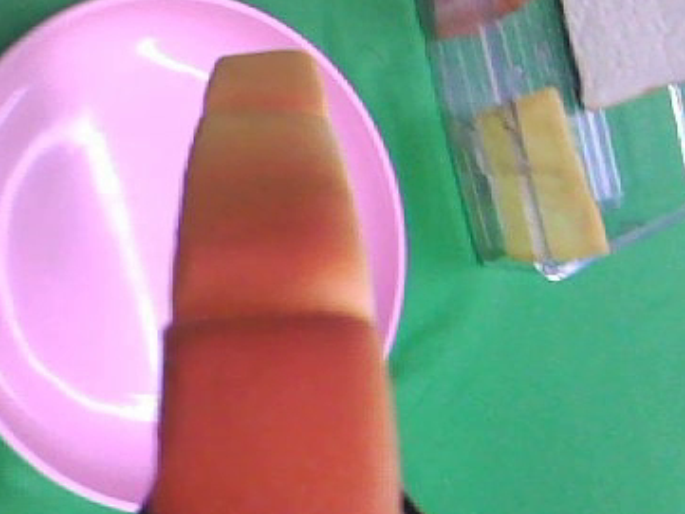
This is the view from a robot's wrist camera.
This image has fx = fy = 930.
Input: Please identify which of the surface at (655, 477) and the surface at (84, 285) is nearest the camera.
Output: The surface at (84, 285).
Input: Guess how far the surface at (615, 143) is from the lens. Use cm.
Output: Around 56.2 cm.
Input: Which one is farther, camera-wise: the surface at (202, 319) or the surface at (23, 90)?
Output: The surface at (23, 90).
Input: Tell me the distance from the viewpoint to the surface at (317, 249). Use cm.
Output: Around 8.4 cm.
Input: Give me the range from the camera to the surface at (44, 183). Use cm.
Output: Around 35.3 cm.
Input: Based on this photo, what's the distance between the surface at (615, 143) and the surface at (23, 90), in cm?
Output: Around 35.2 cm.
